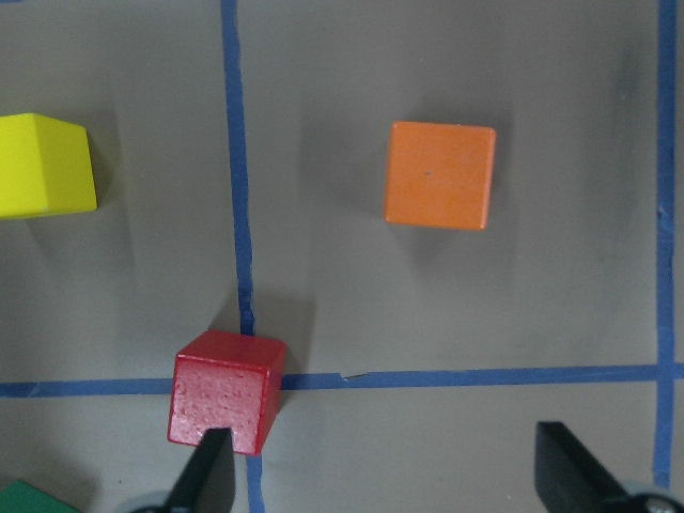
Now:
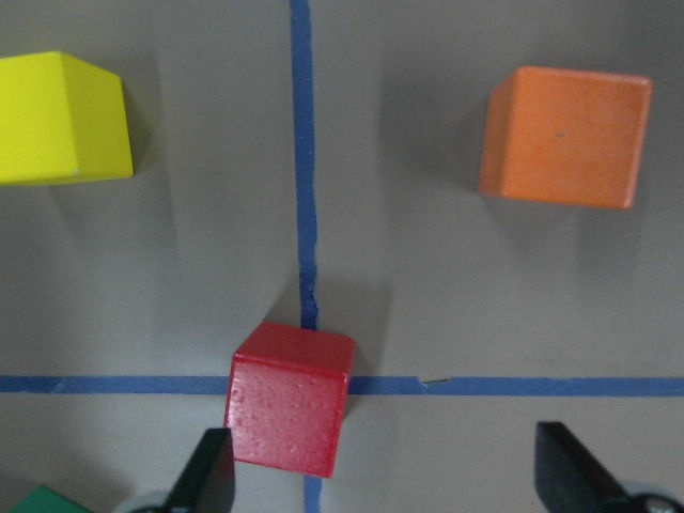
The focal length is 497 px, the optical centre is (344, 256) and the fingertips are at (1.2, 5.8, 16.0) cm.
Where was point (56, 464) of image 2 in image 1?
[31, 460]
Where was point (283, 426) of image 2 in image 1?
[219, 413]
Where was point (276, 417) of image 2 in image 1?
[213, 406]
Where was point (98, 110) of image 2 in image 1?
[66, 157]
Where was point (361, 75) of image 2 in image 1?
[284, 124]
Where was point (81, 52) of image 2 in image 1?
[51, 111]
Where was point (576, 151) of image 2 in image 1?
[440, 185]
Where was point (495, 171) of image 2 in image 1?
[384, 202]
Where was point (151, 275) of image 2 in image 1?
[112, 293]
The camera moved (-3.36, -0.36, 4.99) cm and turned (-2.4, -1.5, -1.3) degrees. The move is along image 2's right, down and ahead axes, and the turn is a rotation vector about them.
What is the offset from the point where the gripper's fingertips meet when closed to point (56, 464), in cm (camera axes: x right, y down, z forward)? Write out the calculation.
In image 1: (31, 460)
Lens distortion: small
With the camera's turn undone = (31, 460) rotated by (2.4, 1.5, 1.3) degrees = (49, 426)
Shift in y = 426 - 464 = -38 px
Pixels from centre = 426 - 256 = 170 px
Depth = (focal length * move down - pixels from centre * move ahead) / shift = (497 * (-0.36) - 170 * 4.99) / (-38) = (-178.92 - 848.3) / (-38) = -1027.22 / (-38) = 27.0 cm
Right of the camera = (x - centre x) * depth / focal length = (56 - 344) * 27.0 / 497 = -15.6 cm
Down from the camera = (y - centre y) * depth / focal length = (464 - 256) * 27.0 / 497 = 11.3 cm
From the fingertips = (right, down, depth) - fingertips = (-15.6, 11.3, 27.0) - (1.2, 5.8, 16.0) = (-16.8, 5.5, 11.0) cm
Between the fingers? no
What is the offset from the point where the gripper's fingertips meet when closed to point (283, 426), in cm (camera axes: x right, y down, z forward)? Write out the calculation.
In image 1: (219, 413)
Lens distortion: small
With the camera's turn undone = (219, 413) rotated by (2.4, 1.5, 1.3) degrees = (231, 387)
Shift in x = 231 - 283 = -52 px
Pixels from centre = 231 - 344 = -113 px
Depth = (focal length * move right - pixels from centre * move ahead) / shift = (497 * (-3.36) - (-113) * 4.99) / (-52) = (-1669.92 - (-563.87)) / (-52) = -1106.05 / (-52) = 21.3 cm
Right of the camera = (x - centre x) * depth / focal length = (283 - 344) * 21.3 / 497 = -2.6 cm
Down from the camera = (y - centre y) * depth / focal length = (426 - 256) * 21.3 / 497 = 7.3 cm
From the fingertips = (right, down, depth) - fingertips = (-2.6, 7.3, 21.3) - (1.2, 5.8, 16.0) = (-3.8, 1.5, 5.3) cm
Between the fingers? no
